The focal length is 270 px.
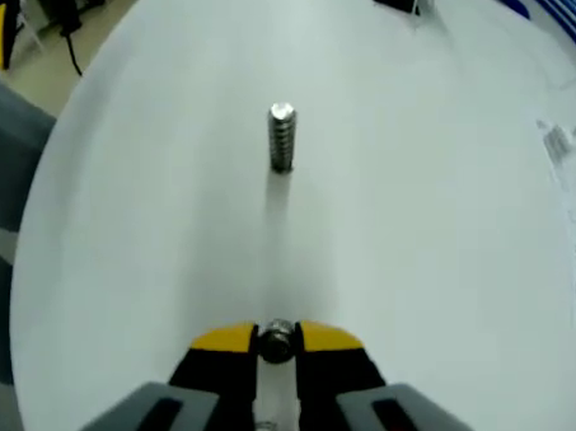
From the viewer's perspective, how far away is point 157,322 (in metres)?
0.146

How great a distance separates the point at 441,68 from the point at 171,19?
0.339m

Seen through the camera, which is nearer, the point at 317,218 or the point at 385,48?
the point at 317,218

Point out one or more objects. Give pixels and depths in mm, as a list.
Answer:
- sprung pin (282, 137): 142 mm

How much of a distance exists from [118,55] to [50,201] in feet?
0.634

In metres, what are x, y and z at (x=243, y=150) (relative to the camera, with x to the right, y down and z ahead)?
(-0.032, -0.046, 0.186)

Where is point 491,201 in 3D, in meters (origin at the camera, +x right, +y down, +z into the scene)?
(0.171, -0.008, 0.177)

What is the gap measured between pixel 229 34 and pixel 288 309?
27.1 cm

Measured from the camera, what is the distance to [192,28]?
0.795 ft

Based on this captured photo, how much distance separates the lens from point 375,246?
0.543 feet

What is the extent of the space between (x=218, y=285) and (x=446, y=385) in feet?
0.565

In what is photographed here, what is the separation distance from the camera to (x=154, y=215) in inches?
6.63

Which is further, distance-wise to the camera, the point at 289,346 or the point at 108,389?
the point at 108,389

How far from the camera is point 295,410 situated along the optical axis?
0.131 meters

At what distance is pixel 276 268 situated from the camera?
0.160 metres

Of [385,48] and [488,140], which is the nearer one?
[488,140]

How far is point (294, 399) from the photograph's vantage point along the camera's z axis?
0.133 metres

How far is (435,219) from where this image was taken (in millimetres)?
172
